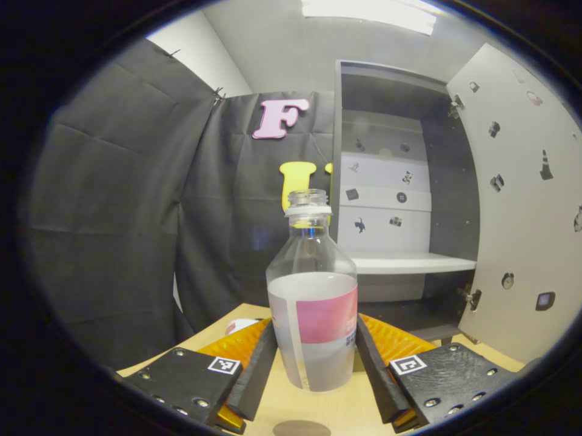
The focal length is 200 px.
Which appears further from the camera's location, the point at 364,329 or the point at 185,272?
the point at 185,272

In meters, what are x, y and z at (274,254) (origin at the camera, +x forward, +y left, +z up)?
(0.868, 0.079, -0.189)

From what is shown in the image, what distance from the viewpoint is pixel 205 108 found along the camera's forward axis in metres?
1.028

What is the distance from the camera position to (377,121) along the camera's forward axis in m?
0.664

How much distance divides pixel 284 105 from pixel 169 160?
750mm

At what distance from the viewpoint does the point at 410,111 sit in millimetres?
563

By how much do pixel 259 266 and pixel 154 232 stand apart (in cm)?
55.2

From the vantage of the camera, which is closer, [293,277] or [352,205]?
[293,277]

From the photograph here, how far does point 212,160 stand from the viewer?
0.960 metres

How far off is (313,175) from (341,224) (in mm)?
358

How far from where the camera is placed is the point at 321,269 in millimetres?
102

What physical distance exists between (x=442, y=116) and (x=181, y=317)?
65.04 inches

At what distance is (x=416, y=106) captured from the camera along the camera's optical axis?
1.679 feet

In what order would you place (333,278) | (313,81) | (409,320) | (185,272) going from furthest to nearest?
(313,81) → (185,272) → (409,320) → (333,278)

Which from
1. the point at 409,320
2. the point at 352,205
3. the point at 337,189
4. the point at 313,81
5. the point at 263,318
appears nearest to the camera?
the point at 337,189

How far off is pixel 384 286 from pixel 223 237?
0.743m

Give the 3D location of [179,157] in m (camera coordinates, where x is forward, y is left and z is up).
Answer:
(0.898, 0.630, 0.372)

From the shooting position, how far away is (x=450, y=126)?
15.81 inches

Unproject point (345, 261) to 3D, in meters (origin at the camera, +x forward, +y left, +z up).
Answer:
(0.109, -0.032, -0.029)

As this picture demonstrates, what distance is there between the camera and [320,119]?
956mm

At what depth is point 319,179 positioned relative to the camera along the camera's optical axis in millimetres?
871

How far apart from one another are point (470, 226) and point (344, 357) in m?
0.503

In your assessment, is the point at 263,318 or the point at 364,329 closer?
the point at 364,329
